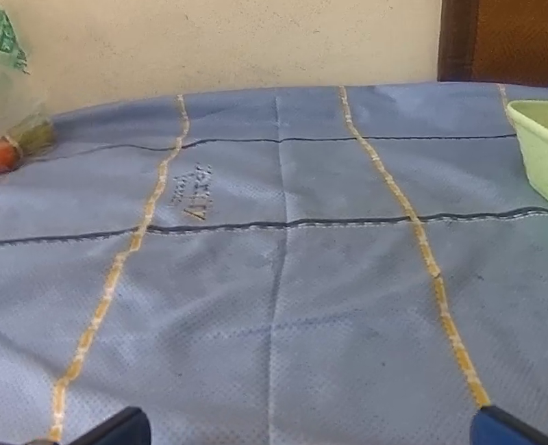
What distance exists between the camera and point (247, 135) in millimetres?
455

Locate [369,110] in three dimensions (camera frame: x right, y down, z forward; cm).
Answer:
(9.2, -11.2, 49.1)

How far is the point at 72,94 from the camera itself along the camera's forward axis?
51.4 centimetres

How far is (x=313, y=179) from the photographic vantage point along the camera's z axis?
349 mm

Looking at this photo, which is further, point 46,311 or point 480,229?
point 480,229

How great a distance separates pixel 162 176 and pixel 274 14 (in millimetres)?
224

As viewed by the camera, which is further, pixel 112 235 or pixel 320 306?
pixel 112 235

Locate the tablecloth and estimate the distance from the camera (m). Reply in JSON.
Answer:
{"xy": [196, 196], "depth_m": 0.332}

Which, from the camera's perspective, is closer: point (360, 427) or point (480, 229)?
point (360, 427)

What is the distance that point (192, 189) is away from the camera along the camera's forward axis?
0.34m

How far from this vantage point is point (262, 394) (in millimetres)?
180

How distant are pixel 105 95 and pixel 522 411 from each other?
495 mm

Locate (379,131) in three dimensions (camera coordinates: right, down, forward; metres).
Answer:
(0.095, -0.085, 0.458)

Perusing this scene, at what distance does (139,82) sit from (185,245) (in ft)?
0.99

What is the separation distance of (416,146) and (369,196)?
115 mm

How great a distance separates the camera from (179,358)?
20.0cm

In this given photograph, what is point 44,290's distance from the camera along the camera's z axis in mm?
246

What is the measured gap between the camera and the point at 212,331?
21.4 centimetres
